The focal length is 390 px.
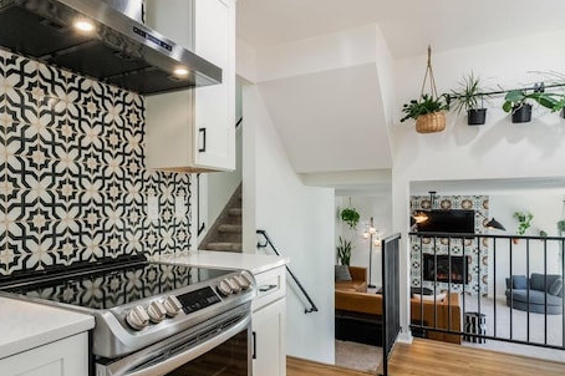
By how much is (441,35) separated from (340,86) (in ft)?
2.99

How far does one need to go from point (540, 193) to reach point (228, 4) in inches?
363

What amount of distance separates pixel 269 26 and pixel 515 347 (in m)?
6.45

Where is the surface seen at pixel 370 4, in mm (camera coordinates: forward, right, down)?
(2771, 586, -1253)

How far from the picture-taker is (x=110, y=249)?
188 cm

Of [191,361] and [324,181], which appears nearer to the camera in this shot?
[191,361]

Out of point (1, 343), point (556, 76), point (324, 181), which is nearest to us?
point (1, 343)

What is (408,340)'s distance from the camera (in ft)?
11.9

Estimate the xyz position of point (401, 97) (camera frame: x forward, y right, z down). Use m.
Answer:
(3.97, 1.15, -0.88)

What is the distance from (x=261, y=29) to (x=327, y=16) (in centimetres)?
52

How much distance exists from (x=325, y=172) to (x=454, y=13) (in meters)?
2.01

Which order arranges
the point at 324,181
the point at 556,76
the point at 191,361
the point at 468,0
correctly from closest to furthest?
1. the point at 191,361
2. the point at 468,0
3. the point at 556,76
4. the point at 324,181

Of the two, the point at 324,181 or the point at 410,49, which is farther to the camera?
the point at 324,181

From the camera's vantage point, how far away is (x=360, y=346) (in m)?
6.69

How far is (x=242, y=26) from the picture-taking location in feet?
9.95

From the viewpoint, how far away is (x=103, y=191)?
1861mm

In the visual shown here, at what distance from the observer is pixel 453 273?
10201 millimetres

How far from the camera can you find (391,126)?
3833 mm

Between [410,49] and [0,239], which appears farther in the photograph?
[410,49]

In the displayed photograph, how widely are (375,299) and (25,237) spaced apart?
5768 mm

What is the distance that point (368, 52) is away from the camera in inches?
122

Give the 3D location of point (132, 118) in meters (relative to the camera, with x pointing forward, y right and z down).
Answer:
(2.06, -0.83, -0.38)

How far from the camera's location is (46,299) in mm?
1185
